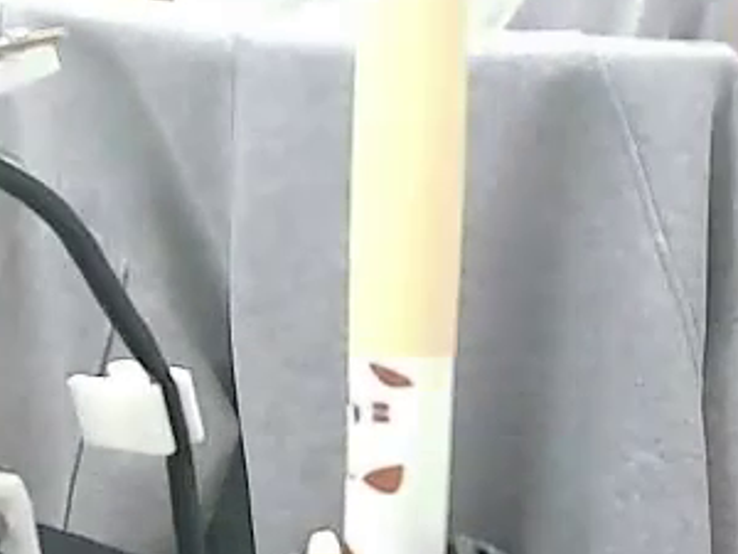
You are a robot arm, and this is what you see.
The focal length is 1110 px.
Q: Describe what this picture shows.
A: A tall, narrow object stands upright in front of draped grey fabric, with a dark curved cable and a white clip-like piece to the left.
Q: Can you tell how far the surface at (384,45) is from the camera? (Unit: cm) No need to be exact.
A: 13
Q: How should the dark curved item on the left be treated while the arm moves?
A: Avoid snagging or pulling it
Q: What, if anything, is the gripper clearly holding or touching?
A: Can't tell for sure
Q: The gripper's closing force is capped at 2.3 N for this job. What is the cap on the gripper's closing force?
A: 2.3 N
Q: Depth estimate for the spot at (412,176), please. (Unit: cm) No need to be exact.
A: 13
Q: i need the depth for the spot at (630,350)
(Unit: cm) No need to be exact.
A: 49
